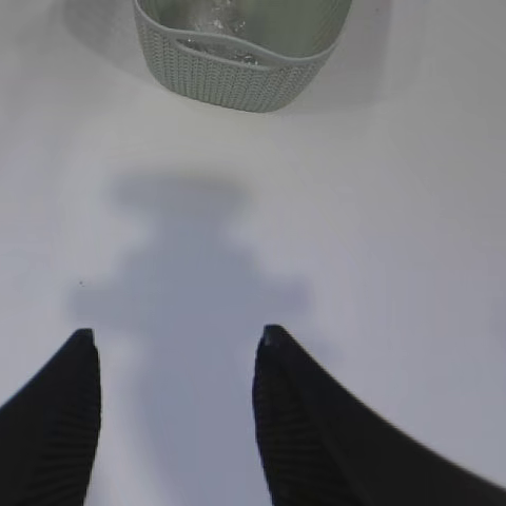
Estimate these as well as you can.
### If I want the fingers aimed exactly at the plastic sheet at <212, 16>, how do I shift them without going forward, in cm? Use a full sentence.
To point right at the plastic sheet at <212, 16>, I need to shift 4 centimeters right and 6 centimeters up.

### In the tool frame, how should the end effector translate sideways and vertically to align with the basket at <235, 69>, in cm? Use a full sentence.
The in-plane displacement from the gripper axis to the basket at <235, 69> amounts to 5 centimeters right and 3 centimeters up.

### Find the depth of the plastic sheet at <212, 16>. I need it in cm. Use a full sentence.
The camera depth at the plastic sheet at <212, 16> is 42 centimeters.

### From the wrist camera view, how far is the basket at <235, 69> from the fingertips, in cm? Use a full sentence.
Right now, the basket at <235, 69> is 28 centimeters from the gripper tips.

